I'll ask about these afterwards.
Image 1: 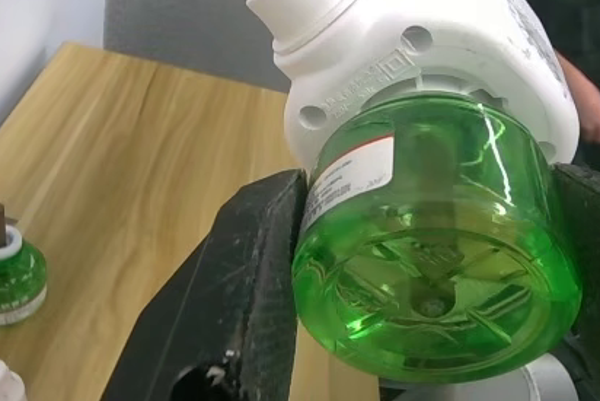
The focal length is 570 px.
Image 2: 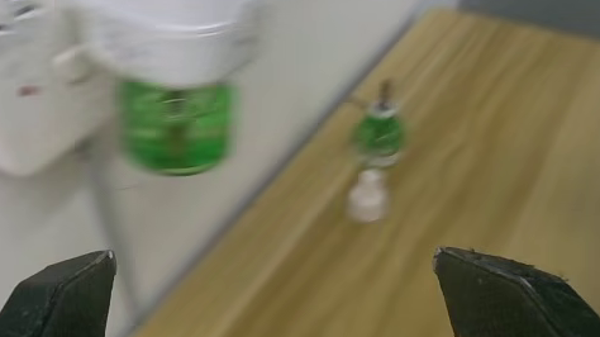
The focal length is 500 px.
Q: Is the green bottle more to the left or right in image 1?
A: right
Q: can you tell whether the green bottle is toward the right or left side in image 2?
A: left
